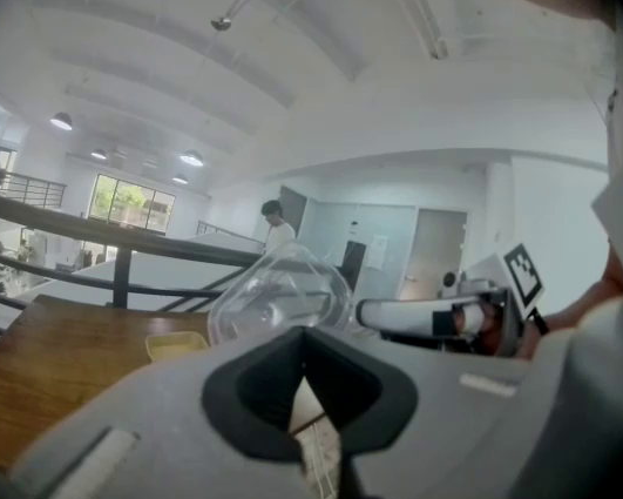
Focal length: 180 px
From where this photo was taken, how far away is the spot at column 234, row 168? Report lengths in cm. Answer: Around 429.4 cm
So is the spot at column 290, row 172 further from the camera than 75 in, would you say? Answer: Yes
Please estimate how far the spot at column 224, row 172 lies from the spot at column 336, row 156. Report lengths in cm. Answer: Around 428.7 cm
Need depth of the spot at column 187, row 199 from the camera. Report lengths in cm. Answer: Around 569.6 cm
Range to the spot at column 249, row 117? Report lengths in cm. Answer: Around 343.7 cm
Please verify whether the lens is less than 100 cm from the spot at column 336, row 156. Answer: No
